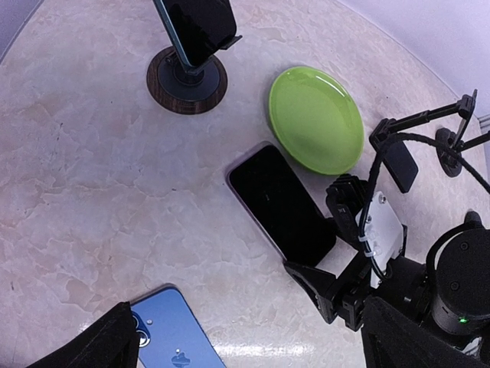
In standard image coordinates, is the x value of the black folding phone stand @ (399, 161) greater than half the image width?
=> yes
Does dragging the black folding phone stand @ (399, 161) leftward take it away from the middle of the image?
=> no
